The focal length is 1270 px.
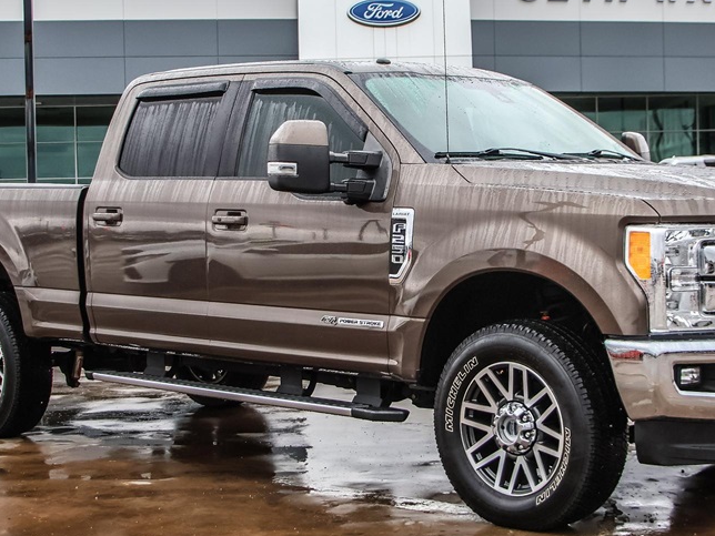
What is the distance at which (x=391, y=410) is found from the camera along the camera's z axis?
6079mm

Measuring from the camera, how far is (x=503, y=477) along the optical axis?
5517 millimetres

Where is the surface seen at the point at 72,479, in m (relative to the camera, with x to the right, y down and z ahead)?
(-1.47, 1.10, 6.68)

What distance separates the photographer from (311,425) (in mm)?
8112

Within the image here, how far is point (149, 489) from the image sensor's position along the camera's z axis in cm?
642

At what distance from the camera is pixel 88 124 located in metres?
39.9

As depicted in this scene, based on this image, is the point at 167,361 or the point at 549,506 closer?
the point at 549,506

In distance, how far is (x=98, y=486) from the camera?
21.3ft

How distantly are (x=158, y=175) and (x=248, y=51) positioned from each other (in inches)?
1244

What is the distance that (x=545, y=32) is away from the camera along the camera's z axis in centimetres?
3930

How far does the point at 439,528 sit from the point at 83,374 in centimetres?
313

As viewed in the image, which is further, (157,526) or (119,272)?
(119,272)

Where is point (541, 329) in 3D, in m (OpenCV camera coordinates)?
(0.79, 0.26, 5.42)

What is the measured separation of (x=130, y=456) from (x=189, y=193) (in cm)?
159

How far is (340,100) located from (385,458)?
205cm

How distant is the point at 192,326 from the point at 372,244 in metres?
1.31

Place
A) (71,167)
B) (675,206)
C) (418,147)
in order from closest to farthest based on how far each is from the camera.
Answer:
(675,206) < (418,147) < (71,167)

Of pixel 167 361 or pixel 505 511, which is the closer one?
pixel 505 511

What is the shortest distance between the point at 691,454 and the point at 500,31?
35086mm

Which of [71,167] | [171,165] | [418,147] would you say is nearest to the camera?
[418,147]

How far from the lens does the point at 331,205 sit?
19.9ft

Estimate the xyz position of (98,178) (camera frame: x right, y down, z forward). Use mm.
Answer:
(-1497, -521, 7384)

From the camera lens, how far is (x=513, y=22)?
39141mm
